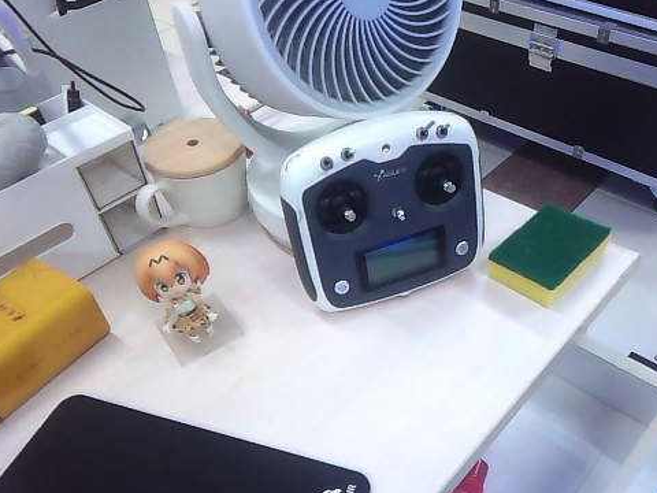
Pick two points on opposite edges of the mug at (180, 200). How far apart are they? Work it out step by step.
Real size ≈ 11.2 cm
Edges: (138, 210), (246, 186)
Apparent size = √((246 − 138)² + (210 − 186)²) = 111 px
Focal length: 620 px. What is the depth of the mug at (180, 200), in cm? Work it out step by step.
Depth = focal length × real size / apparent size = 620 × 11.2 / 111 = 62.6 cm
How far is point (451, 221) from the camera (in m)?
0.548
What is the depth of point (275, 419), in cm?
50.1
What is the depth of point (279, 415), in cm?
50.3
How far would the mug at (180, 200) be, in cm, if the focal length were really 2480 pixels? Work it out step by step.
Depth = focal length × real size / apparent size = 2480 × 11.2 / 111 = 250.2 cm
